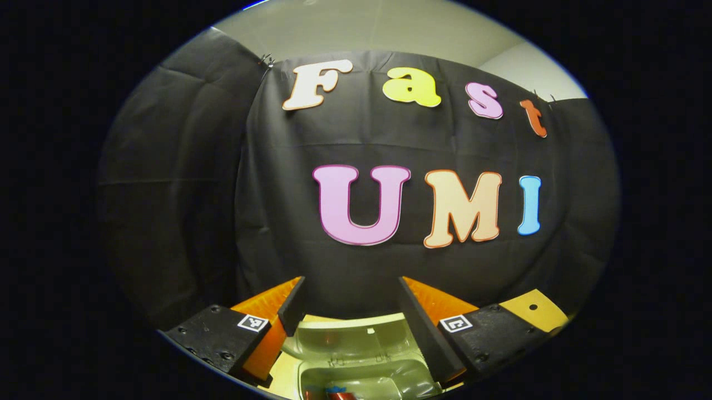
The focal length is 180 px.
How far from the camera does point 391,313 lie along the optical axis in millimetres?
563

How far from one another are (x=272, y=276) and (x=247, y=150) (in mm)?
575

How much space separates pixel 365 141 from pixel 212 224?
0.594 m

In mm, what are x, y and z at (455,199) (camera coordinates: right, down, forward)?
(326, -10, 507)

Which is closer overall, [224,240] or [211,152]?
[211,152]

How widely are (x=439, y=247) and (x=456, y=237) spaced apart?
2.86 inches

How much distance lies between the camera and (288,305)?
0.298 ft

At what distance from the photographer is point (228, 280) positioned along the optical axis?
0.485 metres

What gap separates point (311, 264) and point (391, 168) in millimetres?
452

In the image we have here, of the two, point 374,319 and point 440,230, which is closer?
point 374,319

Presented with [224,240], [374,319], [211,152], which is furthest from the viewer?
[224,240]

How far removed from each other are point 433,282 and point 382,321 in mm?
548

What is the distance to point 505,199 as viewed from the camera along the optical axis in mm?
482

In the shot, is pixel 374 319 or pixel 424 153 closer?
pixel 374 319

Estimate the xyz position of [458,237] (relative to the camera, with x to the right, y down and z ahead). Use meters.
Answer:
(0.349, 0.137, 0.514)

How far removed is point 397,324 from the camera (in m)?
0.110

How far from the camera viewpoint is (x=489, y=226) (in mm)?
497

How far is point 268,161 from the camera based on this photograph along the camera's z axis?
1.806 ft

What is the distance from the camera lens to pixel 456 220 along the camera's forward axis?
0.511m

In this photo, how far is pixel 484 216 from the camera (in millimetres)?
498

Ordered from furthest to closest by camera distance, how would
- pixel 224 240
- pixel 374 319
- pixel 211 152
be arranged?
pixel 224 240, pixel 211 152, pixel 374 319

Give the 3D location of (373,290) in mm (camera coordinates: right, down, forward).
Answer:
(64, 364, 557)

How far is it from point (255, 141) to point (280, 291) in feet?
2.091
